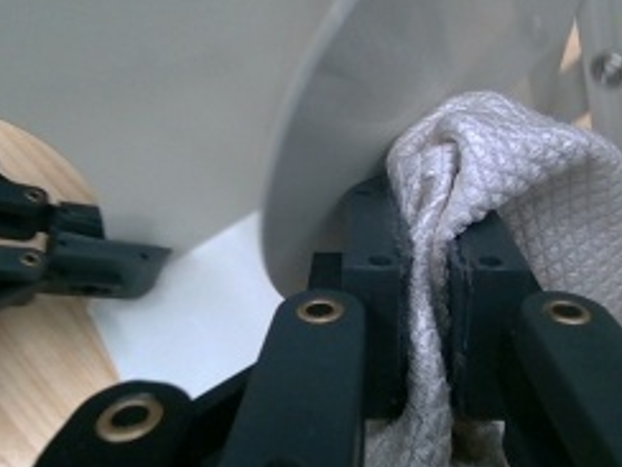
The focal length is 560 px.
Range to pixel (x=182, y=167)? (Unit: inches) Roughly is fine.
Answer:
8
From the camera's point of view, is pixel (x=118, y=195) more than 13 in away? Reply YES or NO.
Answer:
NO
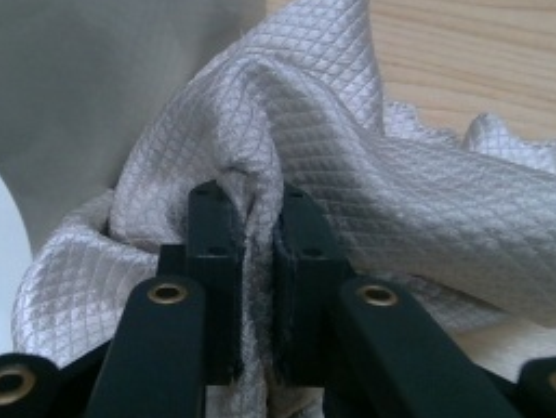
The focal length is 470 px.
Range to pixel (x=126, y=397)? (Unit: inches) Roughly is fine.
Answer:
2
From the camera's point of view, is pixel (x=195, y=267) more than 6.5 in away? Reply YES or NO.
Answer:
NO
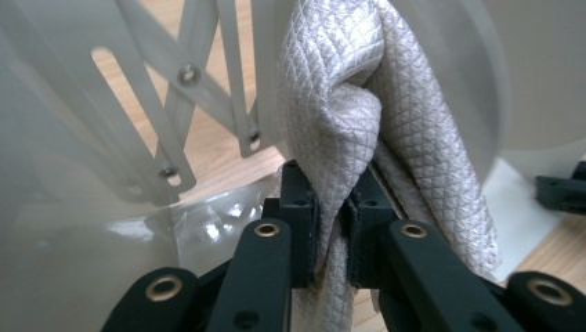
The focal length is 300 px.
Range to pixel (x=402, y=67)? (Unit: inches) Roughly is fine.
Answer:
3
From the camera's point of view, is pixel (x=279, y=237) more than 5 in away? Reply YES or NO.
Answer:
NO
